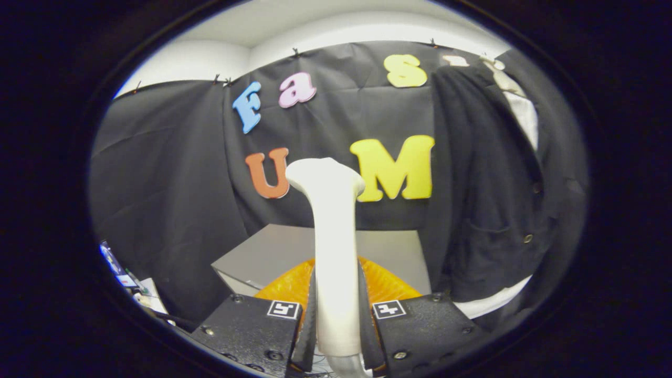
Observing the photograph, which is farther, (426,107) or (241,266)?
(426,107)

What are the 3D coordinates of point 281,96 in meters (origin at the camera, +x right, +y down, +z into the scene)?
(-0.318, -0.590, 0.726)

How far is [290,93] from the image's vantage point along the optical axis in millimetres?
713

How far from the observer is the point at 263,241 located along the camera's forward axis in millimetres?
478

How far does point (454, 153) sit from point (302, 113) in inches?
28.79

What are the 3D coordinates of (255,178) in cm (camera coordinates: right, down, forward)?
(-50.0, -9.0, 90.1)

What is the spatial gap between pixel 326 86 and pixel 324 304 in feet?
2.956

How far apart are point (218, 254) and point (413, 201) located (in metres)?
1.174

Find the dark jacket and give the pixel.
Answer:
[489, 199]

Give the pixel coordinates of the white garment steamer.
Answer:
(333, 236)

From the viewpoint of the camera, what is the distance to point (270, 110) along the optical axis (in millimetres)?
775

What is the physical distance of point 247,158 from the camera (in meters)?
0.885

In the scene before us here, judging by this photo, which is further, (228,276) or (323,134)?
(323,134)

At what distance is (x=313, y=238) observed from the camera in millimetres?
482

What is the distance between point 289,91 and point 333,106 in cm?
28.1

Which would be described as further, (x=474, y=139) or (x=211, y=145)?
(x=211, y=145)

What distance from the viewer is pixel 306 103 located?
0.722 m

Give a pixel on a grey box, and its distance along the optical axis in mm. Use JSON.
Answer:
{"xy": [273, 251], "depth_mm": 422}

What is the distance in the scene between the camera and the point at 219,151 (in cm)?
85.8

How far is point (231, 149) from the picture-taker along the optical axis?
2.883 ft
